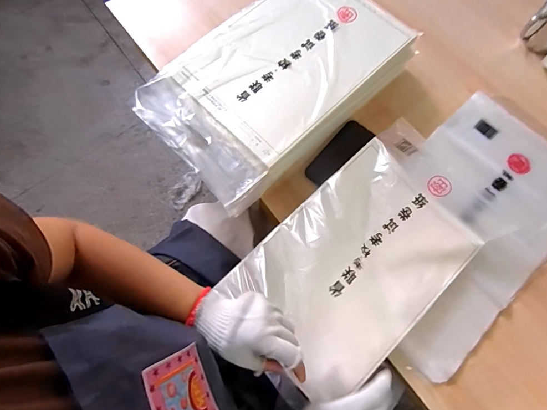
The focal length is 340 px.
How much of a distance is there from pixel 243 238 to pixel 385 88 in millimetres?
414

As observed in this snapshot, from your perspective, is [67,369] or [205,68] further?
[205,68]

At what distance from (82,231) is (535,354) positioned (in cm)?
67.8

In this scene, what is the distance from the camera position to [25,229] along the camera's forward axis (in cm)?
28.4

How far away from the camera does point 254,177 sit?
0.535 meters

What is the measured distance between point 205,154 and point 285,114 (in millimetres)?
148

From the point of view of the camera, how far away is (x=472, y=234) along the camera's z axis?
0.554 meters

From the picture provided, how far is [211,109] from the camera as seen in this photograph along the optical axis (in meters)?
0.575

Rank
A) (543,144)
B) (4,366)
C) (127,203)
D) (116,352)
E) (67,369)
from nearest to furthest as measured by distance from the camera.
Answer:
(4,366), (67,369), (116,352), (543,144), (127,203)

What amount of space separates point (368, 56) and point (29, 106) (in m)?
1.683

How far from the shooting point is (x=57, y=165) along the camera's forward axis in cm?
155.9

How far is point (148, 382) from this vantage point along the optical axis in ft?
0.883

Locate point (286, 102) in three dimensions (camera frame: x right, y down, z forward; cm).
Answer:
(2.3, -17.6, 57.3)

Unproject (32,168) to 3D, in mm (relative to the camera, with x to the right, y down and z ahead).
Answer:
(-1103, -169, 1593)

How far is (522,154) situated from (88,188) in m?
1.597

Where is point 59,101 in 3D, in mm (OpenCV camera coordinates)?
(-1052, -511, 1698)

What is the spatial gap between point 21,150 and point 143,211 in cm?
73.3

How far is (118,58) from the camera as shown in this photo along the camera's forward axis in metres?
1.819

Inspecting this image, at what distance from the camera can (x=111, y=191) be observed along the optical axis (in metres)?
1.546

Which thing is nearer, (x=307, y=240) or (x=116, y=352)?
(x=116, y=352)

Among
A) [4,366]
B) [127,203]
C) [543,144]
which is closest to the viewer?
[4,366]

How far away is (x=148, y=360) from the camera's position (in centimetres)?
28.0

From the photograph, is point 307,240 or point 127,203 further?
point 127,203
